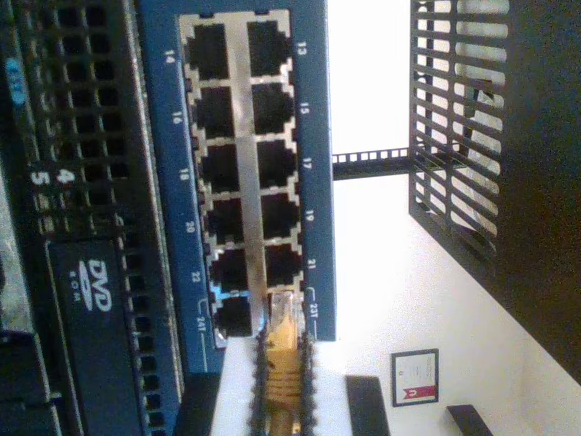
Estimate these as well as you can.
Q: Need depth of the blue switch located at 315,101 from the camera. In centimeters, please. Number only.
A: 15.1
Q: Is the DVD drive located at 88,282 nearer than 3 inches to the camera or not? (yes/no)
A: no
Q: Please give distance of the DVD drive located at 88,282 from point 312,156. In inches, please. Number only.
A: 2.5
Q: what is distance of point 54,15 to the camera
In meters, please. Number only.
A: 0.127
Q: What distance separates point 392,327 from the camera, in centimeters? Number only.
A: 277.9
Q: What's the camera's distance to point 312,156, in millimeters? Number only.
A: 156
